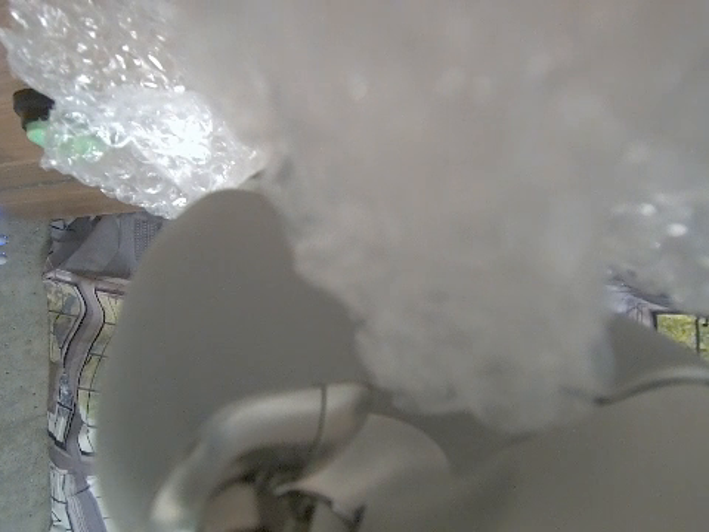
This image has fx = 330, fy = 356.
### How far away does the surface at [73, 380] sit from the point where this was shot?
About 31.7 in

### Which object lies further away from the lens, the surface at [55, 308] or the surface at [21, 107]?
The surface at [55, 308]

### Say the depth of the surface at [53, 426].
About 34.0 in

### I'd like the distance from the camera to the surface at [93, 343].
About 32.0 in

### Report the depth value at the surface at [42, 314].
About 35.5 in

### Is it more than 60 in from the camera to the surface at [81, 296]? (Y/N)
N

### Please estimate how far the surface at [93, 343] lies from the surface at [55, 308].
About 7.8 in

